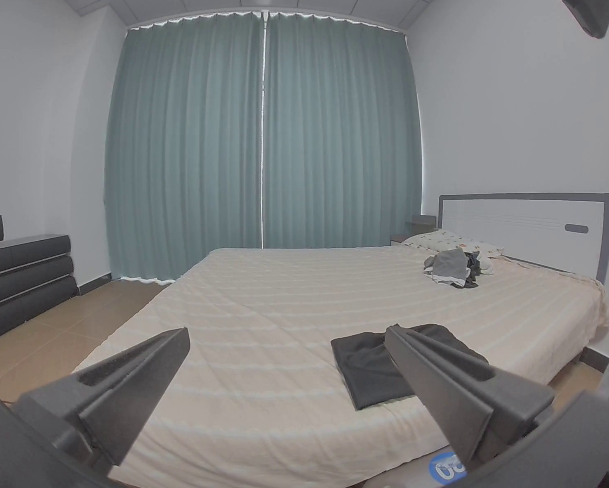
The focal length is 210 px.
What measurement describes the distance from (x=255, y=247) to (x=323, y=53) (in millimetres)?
2106

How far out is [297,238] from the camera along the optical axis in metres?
2.023

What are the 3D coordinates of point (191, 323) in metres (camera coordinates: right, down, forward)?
(-0.312, 0.228, 0.538)

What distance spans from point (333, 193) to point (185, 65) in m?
1.998

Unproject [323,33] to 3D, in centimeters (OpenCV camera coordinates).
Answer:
(25.2, -222.7, 166.3)

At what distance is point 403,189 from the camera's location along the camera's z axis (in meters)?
2.126

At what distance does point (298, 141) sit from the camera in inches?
72.91

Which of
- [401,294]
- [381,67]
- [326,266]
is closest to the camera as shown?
[401,294]

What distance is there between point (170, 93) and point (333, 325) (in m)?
2.363

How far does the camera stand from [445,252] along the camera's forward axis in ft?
3.193

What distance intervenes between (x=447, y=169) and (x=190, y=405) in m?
2.315

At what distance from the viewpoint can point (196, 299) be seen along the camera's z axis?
695 mm

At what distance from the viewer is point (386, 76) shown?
1854mm

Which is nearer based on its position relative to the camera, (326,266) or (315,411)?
(315,411)

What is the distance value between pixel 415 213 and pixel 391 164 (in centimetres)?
59.9

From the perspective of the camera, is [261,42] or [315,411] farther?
[261,42]

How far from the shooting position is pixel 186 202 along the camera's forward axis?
177.1cm

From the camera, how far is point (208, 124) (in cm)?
167.4

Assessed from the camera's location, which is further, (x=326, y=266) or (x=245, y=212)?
(x=245, y=212)

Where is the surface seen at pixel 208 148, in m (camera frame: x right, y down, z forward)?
(-0.874, -0.871, 1.712)

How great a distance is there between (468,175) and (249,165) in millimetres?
1916

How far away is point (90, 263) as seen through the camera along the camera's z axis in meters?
1.457

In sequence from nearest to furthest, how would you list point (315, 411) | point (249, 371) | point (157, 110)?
point (315, 411)
point (249, 371)
point (157, 110)
